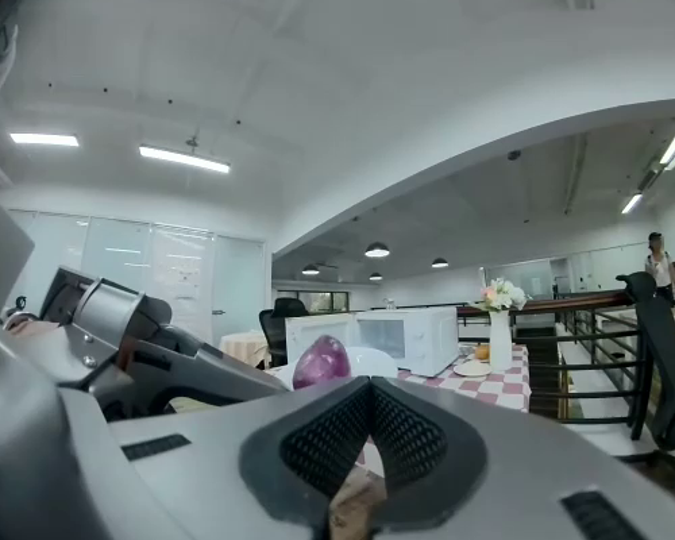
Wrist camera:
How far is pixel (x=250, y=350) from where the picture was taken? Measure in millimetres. 1746
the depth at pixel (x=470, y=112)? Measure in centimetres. 122.1
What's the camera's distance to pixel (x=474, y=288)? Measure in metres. 4.745
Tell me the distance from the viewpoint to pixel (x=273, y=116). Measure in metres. 2.462
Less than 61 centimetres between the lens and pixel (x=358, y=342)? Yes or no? no
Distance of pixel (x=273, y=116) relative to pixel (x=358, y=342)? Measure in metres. 3.041
